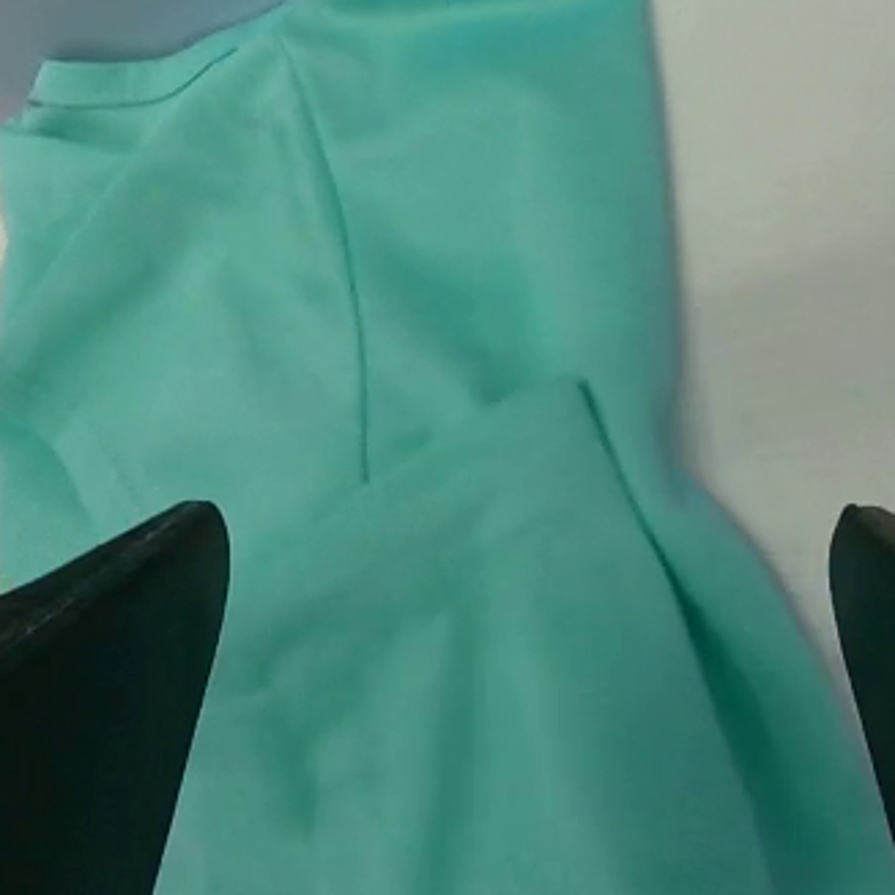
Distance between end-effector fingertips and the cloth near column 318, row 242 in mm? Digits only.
155
